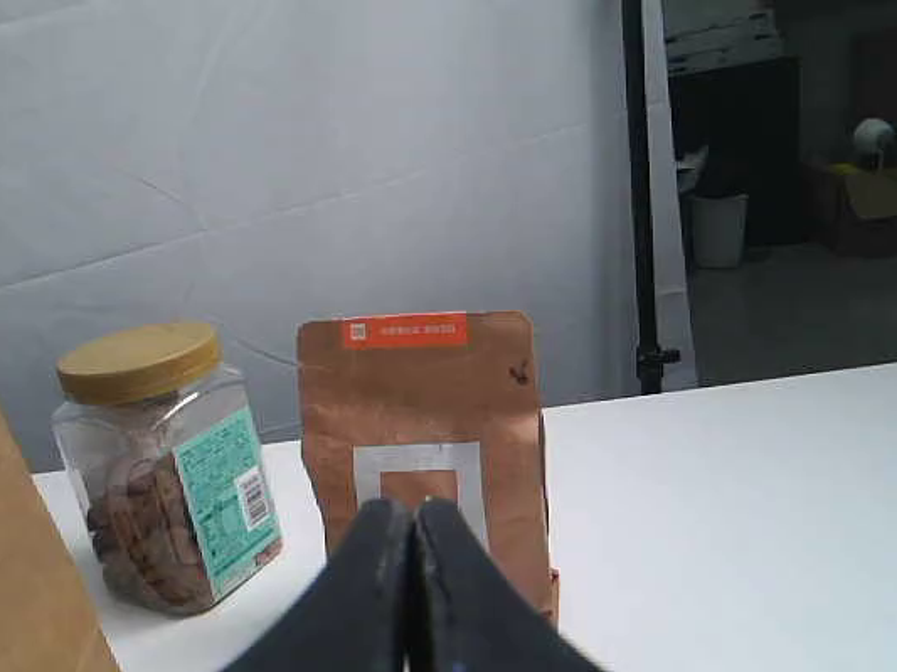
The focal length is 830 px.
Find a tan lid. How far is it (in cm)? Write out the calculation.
Pixel: (140, 362)
Opposite edges: (61, 382), (220, 343)
Apparent size = sqrt((220 - 61)**2 + (382 - 343)**2) = 164 px
Real size ~ 9.4 cm
Depth = focal length * real size / apparent size = 830 * 9.4 / 164 = 47.6 cm
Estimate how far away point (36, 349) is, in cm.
102.7
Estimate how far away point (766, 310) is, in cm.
313.7
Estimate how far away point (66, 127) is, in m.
0.934
